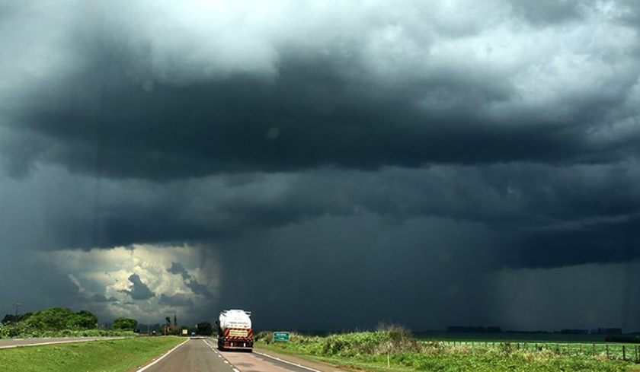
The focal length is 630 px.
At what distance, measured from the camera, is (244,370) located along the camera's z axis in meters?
37.3

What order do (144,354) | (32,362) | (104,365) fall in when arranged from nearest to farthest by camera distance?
(32,362) < (104,365) < (144,354)

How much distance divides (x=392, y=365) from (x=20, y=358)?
26184 mm

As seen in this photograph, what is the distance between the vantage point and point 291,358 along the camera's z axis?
196 feet

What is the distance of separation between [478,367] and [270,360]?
20124 millimetres

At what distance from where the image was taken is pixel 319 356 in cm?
6744

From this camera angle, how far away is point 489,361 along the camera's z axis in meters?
45.8

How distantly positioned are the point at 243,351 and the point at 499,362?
36192 millimetres

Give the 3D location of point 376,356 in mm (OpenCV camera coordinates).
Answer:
(5148, 15688, 57812)

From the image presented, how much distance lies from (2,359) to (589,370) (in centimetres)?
3633

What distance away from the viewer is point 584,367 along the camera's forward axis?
4328cm

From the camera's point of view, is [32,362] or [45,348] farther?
[45,348]

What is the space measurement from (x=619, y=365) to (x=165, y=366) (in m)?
31.9

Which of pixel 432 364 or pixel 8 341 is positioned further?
pixel 8 341

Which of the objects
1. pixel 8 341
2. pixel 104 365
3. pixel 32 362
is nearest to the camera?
pixel 32 362

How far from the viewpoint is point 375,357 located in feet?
186

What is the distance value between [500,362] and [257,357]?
2224cm

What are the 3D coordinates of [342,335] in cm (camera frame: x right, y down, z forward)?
(264, 1764, 7394)

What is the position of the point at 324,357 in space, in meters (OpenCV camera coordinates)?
(0.50, 17.21, 62.88)

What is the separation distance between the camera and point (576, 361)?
155 feet

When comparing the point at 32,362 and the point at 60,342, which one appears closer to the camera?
the point at 32,362

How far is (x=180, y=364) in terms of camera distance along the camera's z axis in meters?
43.9

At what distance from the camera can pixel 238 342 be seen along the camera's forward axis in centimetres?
7131
